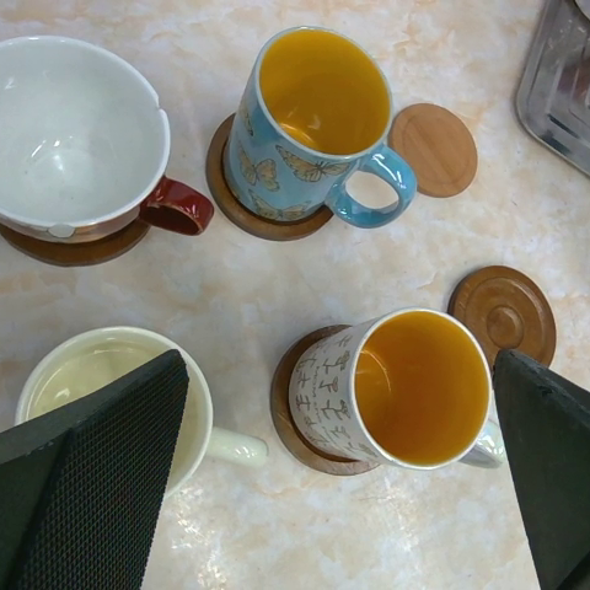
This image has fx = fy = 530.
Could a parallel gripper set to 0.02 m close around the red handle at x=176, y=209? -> no
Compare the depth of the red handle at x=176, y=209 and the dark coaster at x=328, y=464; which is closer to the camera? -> the red handle
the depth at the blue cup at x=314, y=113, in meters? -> 0.365 m
